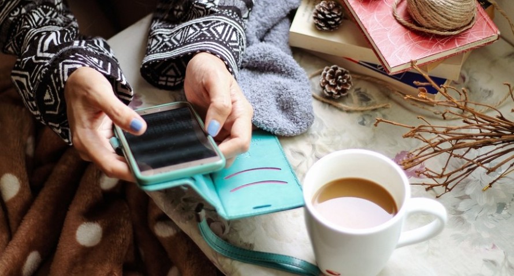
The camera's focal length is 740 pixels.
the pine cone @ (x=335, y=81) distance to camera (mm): 766
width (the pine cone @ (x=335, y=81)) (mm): 36
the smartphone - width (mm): 66
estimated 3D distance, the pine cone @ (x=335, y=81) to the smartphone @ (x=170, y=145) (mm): 210
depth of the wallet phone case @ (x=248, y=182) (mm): 660
